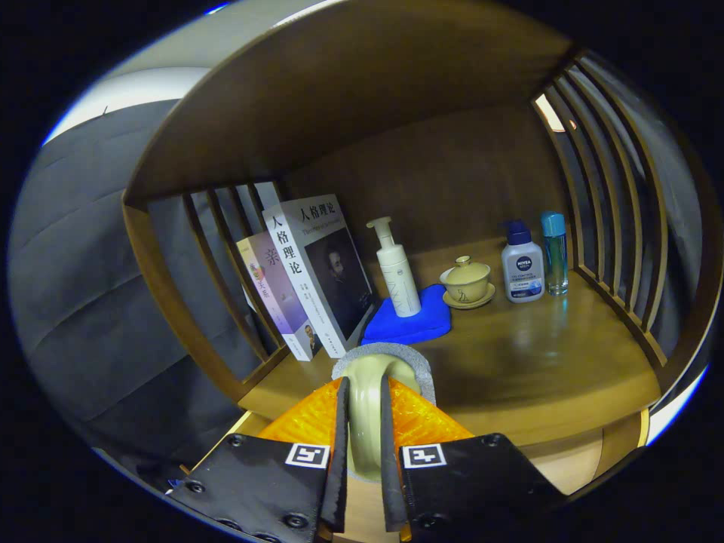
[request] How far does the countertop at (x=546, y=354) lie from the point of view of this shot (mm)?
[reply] 203mm
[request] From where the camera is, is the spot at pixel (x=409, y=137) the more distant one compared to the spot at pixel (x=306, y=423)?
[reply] yes
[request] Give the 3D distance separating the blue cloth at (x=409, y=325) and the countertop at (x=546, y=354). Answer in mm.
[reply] 197mm
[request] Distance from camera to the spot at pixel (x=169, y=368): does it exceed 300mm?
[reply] yes
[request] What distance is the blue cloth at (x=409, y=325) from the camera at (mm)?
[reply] 344mm
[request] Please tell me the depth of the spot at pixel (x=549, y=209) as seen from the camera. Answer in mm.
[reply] 318mm
